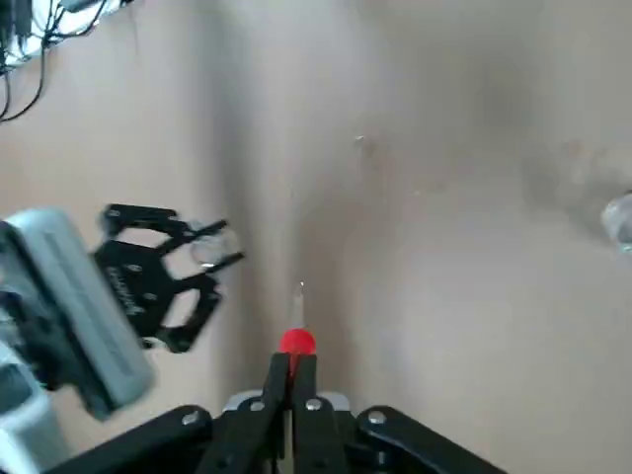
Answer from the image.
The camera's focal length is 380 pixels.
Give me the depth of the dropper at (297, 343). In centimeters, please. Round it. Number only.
16
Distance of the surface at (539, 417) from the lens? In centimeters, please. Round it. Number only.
42
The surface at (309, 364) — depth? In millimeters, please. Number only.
139
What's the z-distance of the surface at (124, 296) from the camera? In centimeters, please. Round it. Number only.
28
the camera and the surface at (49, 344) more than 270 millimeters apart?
No
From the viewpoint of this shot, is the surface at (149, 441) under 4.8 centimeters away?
No
